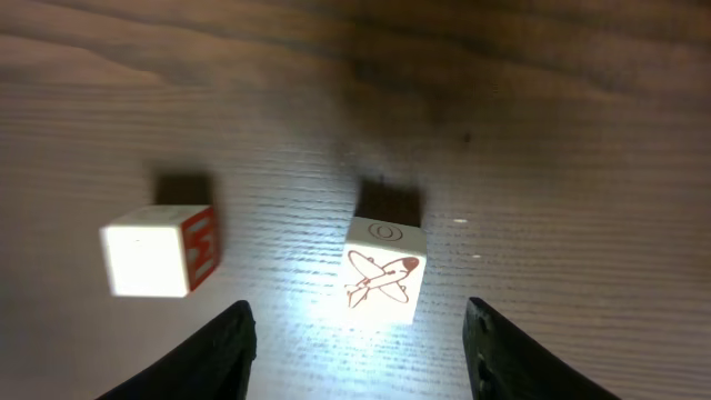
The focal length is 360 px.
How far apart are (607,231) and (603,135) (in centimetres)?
4.1

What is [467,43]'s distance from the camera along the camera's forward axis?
14.0 centimetres

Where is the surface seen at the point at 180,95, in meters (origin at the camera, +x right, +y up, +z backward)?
(-0.074, 0.044, -0.154)

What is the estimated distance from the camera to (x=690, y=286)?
15.4 cm

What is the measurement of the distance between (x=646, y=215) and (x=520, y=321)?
0.069 metres

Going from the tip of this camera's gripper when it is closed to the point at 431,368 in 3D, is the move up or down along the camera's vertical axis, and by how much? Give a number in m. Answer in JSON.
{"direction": "down", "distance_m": 0.047}

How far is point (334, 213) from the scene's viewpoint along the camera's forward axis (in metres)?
0.159

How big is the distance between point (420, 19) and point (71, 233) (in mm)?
187

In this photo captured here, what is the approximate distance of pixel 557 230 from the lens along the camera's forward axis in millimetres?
153

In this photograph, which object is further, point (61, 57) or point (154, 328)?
point (154, 328)

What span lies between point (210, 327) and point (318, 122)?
0.097 m

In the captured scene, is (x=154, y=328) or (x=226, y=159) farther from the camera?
(x=154, y=328)

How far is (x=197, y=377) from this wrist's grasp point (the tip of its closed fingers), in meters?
0.042

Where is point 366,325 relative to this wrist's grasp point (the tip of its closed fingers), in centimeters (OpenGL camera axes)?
(0.7, -2.5, -7.6)

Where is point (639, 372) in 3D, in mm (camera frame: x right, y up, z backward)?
(132, -80, -165)

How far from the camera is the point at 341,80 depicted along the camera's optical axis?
0.147 m

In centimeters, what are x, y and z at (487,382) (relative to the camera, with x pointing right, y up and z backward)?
(3.1, -4.2, -8.2)

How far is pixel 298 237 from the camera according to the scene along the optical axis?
0.164 meters

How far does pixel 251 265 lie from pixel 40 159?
0.360 ft

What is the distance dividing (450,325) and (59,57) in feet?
0.691

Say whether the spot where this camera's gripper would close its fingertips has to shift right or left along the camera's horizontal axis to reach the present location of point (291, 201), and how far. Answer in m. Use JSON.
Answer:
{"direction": "left", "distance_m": 0.027}

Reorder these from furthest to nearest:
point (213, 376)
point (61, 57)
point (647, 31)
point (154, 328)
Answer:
point (154, 328) > point (61, 57) > point (647, 31) > point (213, 376)

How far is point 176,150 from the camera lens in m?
0.159

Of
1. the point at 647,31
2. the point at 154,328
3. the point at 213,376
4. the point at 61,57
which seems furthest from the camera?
the point at 154,328

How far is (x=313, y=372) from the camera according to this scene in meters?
0.179

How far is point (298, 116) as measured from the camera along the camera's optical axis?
0.151m

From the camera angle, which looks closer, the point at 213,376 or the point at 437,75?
the point at 213,376
